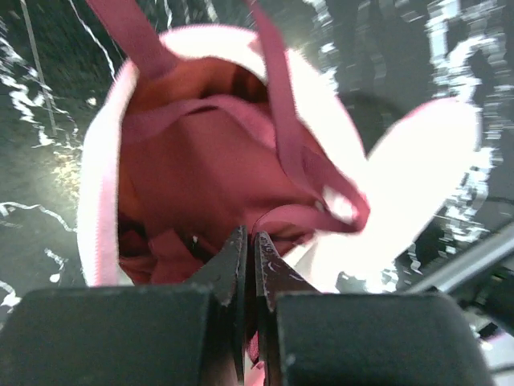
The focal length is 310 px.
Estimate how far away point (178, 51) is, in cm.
12.8
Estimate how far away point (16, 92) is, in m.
0.182
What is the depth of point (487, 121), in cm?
31.1
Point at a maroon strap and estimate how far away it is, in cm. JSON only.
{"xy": [122, 16], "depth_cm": 11.7}
